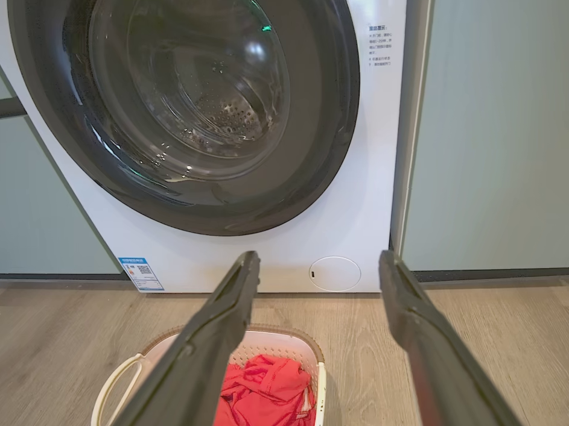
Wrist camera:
Measured from the camera, the basket at (x=287, y=331) is 48.0 cm away.
In the comparison between the spot at pixel (x=17, y=166) and the spot at pixel (x=24, y=65), the closer to the camera is the spot at pixel (x=24, y=65).
Of the spot at pixel (x=105, y=333) and the spot at pixel (x=311, y=102), the one in front from the camera's view is the spot at pixel (x=311, y=102).
The range from the camera to the spot at pixel (x=290, y=261) is 63.9 cm.
